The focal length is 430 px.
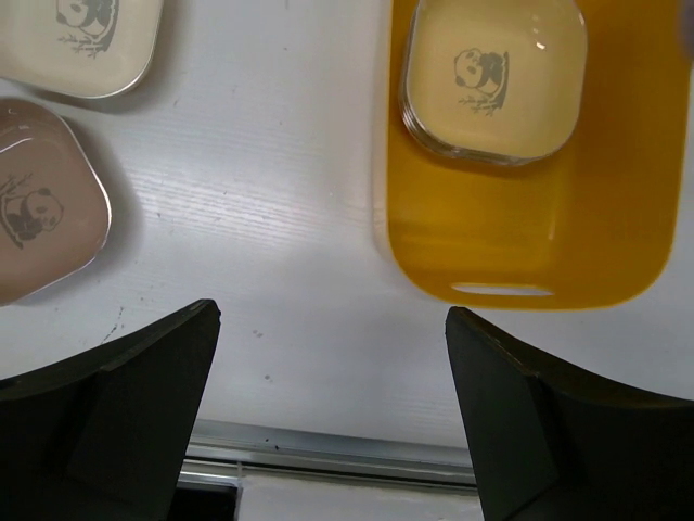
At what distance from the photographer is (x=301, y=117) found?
1.230 ft

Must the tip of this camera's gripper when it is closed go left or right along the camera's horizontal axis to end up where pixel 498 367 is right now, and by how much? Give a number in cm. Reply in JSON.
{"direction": "right", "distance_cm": 4.1}

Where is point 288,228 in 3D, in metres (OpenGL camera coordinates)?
(-0.051, 0.032, -0.378)

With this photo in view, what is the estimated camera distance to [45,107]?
323mm

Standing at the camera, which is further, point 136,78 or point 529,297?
point 136,78

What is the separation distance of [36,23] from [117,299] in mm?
236

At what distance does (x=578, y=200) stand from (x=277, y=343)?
30.1 centimetres

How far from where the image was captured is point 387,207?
38.4 centimetres

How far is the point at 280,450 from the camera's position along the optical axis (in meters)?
0.392

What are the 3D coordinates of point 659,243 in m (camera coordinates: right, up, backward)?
(0.221, 0.015, -0.298)

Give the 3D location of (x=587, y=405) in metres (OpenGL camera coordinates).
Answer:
(0.036, -0.021, -0.063)

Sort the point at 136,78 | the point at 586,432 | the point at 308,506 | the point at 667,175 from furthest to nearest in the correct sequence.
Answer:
the point at 308,506 > the point at 136,78 > the point at 667,175 > the point at 586,432

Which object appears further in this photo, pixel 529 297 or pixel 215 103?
pixel 215 103

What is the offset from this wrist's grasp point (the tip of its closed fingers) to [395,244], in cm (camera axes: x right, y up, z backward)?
(5.0, 3.4, -23.6)

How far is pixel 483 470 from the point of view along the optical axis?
4.30 inches

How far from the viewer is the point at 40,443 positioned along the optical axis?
2.57 inches

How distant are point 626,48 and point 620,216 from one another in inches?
5.46

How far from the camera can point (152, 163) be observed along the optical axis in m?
0.363

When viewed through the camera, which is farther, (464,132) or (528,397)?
(464,132)

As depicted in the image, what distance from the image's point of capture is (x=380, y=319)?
1.285ft

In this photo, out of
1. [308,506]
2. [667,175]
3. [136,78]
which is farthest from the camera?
[308,506]

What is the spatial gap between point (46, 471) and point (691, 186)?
1.771 feet

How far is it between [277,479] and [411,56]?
37.5cm

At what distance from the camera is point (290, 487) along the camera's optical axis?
1.254 feet

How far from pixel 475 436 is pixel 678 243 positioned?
432mm

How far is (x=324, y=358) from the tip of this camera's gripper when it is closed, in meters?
0.248

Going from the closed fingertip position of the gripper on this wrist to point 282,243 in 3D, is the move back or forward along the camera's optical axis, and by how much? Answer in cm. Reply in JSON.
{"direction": "forward", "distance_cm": 22.9}
